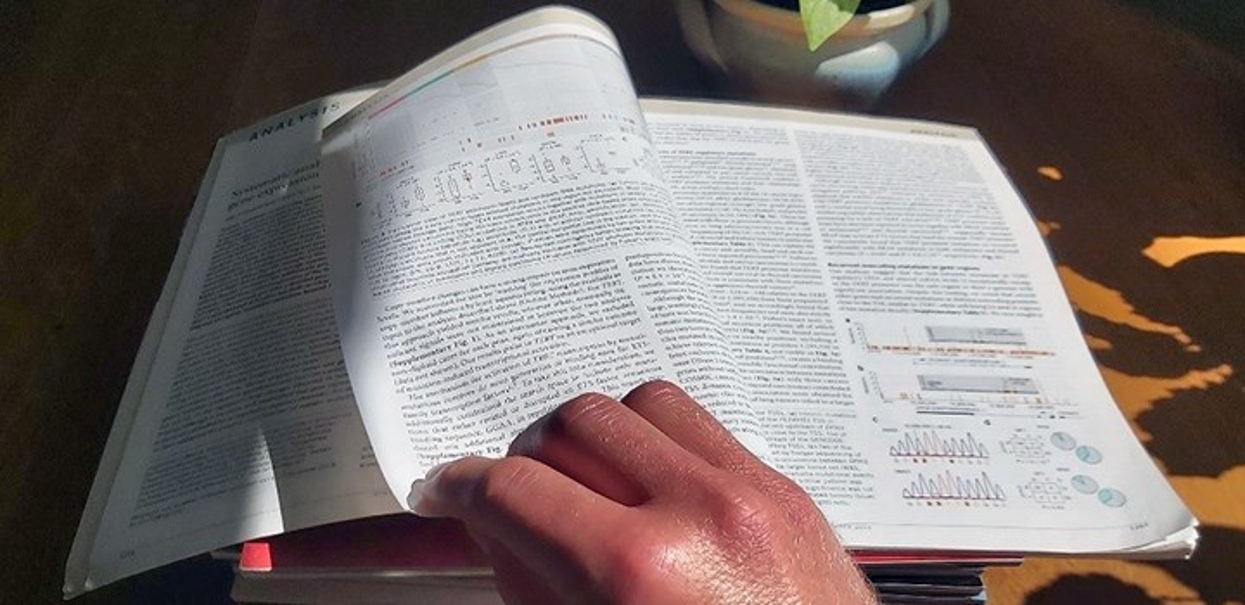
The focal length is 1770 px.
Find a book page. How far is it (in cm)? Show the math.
Pixel: (905, 336)
Opposite edges: (676, 102), (1107, 548)
Size in the image = sqrt((1107 - 676)^2 + (548 - 102)^2) = 620 px
Real size ≈ 27.0 cm
Depth = focal length * real size / size in the image = 1770 * 27.0 / 620 = 77.1 cm
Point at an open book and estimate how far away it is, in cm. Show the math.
Pixel: (609, 286)
Opposite edges: (159, 303), (1076, 329)
Size in the image = sqrt((1076 - 159)^2 + (329 - 303)^2) = 917 px
Real size ≈ 38.5 cm
Depth = focal length * real size / size in the image = 1770 * 38.5 / 917 = 74.3 cm
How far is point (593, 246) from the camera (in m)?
0.729
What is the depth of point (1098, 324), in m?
0.839
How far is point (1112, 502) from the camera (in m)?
0.713
